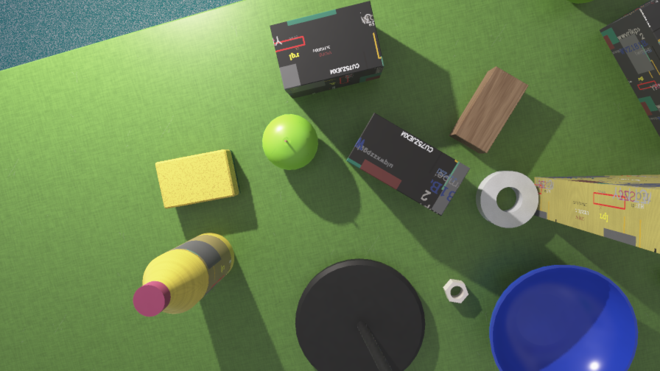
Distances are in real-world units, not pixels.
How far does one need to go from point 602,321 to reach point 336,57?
460 mm

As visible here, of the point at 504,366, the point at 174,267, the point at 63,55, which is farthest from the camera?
the point at 63,55

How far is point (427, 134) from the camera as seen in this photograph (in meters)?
0.533

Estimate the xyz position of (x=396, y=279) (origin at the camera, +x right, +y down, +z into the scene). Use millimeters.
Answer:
(85, 120, 529)

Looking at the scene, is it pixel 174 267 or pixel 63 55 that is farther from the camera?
pixel 63 55

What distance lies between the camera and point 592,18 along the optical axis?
20.27 inches

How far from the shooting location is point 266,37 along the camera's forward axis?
0.534 meters

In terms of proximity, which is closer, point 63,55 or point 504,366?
point 504,366

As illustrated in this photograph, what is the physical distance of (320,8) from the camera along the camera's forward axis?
0.528 metres

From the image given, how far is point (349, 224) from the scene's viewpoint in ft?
1.787

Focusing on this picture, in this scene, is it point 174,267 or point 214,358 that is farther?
point 214,358

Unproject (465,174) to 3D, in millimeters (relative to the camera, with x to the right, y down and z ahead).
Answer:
(149, -13, 456)

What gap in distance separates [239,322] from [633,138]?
0.561 meters

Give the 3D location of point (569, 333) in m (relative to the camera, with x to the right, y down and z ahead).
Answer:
(0.310, 0.192, 0.537)

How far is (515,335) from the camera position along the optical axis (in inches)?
21.25

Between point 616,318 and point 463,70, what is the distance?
35.7cm

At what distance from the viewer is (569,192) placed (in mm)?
447

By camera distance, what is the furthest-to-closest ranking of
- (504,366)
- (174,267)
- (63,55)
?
(63,55) → (504,366) → (174,267)

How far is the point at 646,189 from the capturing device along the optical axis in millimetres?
331

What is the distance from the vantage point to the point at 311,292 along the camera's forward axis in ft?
1.753

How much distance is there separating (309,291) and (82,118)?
1.236ft

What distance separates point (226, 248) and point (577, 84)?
0.491 meters

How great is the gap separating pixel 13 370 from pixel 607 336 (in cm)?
79.1
